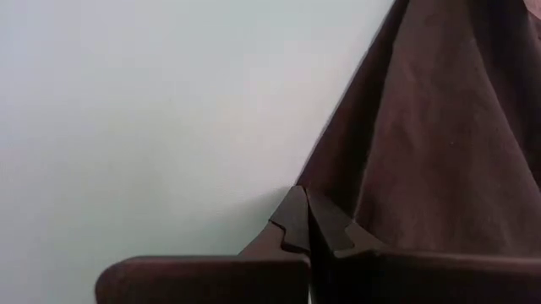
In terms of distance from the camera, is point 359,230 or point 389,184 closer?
point 359,230

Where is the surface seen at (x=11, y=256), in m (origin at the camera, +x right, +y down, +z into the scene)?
(-0.077, 0.030, 0.080)

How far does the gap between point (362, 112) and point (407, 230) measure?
5.8 cm

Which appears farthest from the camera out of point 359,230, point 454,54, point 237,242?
point 454,54

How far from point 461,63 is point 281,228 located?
14.4 centimetres

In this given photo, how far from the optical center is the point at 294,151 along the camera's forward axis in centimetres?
11.4

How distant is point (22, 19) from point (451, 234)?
0.631 ft

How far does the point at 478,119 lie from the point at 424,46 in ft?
0.155

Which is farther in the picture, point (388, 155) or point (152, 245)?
point (388, 155)

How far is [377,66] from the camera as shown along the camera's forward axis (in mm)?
135

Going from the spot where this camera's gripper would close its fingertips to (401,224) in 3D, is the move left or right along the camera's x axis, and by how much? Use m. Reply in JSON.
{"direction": "right", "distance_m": 0.048}

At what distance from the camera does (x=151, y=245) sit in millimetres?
92

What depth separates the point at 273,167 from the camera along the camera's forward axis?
0.362ft

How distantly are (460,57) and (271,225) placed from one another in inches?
5.75

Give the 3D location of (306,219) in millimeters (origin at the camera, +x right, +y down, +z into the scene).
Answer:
(9, 19, 80)

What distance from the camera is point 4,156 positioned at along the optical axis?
83 millimetres

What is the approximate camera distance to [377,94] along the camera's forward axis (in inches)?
5.20

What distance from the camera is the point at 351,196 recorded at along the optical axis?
119 mm

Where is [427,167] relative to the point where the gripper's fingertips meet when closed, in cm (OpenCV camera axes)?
(6.4, -1.2, 2.3)

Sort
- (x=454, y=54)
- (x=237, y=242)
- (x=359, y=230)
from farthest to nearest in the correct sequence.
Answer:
(x=454, y=54) → (x=237, y=242) → (x=359, y=230)

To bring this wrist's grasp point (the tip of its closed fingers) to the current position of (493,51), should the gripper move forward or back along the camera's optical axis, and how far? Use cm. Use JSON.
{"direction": "forward", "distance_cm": 4.5}

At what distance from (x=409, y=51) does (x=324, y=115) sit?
63 mm

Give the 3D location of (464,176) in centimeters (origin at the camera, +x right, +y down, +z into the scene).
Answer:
(9.5, 1.1, 13.5)

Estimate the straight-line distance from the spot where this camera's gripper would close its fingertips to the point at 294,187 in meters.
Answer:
0.008

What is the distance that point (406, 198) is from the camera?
0.414ft

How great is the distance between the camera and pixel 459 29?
0.496 feet
